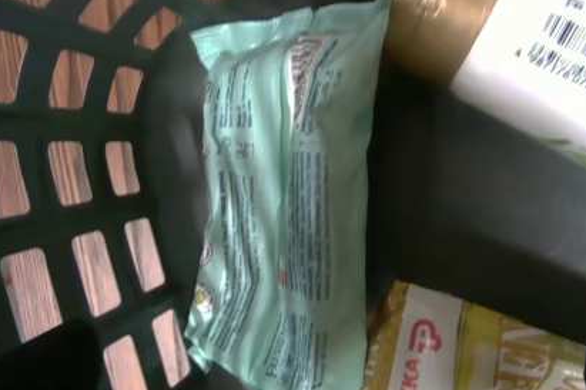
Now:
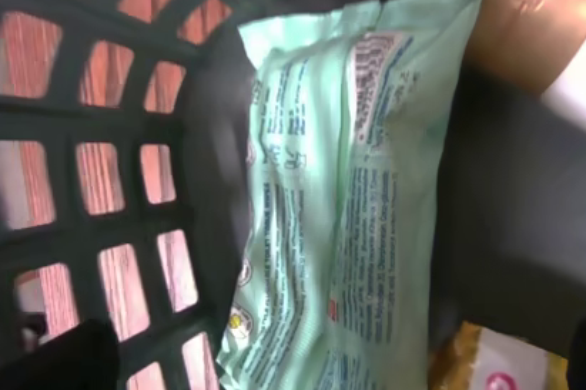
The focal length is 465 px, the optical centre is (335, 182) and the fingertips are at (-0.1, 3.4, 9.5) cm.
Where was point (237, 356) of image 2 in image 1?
[203, 328]
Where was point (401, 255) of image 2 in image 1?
[336, 225]
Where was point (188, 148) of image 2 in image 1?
[149, 145]
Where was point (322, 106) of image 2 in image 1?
[265, 101]
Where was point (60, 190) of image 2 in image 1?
[33, 184]
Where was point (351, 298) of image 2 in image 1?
[295, 264]
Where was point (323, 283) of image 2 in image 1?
[274, 256]
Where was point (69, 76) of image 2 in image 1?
[38, 82]
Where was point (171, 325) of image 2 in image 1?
[141, 304]
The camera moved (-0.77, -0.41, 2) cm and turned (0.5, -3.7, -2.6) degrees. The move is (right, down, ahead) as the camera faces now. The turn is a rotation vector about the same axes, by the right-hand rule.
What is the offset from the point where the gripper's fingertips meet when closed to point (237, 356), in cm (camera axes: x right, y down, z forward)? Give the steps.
Match in image 1: (203, 328)
Lens distortion: small
Without the rotation = (203, 328) rotated by (-0.5, 3.7, 2.6) degrees = (228, 325)
Shift in y = 325 - 356 = -31 px
Pixels from centre = 325 - 182 = 143 px
Depth = (focal length * move down - pixels from centre * move ahead) / shift = (465 * (-0.41) - 143 * 2) / (-31) = (-190.65 - 286) / (-31) = -476.65 / (-31) = 15.4 cm
Right of the camera = (x - centre x) * depth / focal length = (237 - 335) * 15.4 / 465 = -3.2 cm
Down from the camera = (y - centre y) * depth / focal length = (356 - 182) * 15.4 / 465 = 5.8 cm
Offset = (right, down, depth) - fingertips = (-3.2, 5.8, 15.4) - (-0.1, 3.4, 9.5) = (-3.1, 2.4, 5.9) cm
Would closing now pinch that exact spot? no
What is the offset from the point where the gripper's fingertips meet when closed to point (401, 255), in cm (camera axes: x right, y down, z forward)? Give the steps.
Match in image 1: (336, 225)
Lens distortion: small
Without the rotation = (336, 225) rotated by (-0.5, 3.7, 2.6) degrees = (364, 230)
Shift in x = 364 - 401 = -37 px
Pixels from centre = 364 - 335 = 29 px
Depth = (focal length * move right - pixels from centre * move ahead) / shift = (465 * (-0.77) - 29 * 2) / (-37) = (-358.05 - 58) / (-37) = -416.05 / (-37) = 11.2 cm
Right of the camera = (x - centre x) * depth / focal length = (401 - 335) * 11.2 / 465 = 1.6 cm
Down from the camera = (y - centre y) * depth / focal length = (255 - 182) * 11.2 / 465 = 1.8 cm
Offset = (right, down, depth) - fingertips = (1.6, 1.8, 11.2) - (-0.1, 3.4, 9.5) = (1.7, -1.6, 1.7) cm
Would closing now pinch that exact spot? no
